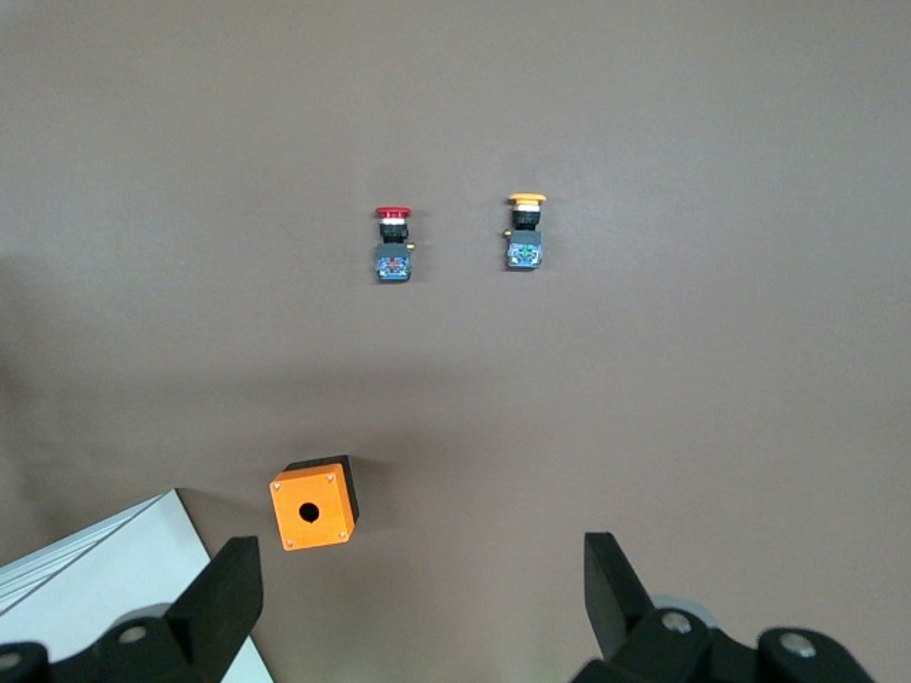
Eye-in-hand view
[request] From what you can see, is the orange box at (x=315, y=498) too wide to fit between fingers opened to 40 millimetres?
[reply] yep
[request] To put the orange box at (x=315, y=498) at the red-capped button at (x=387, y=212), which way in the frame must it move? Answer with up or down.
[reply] up
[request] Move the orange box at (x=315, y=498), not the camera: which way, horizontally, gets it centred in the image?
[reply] right
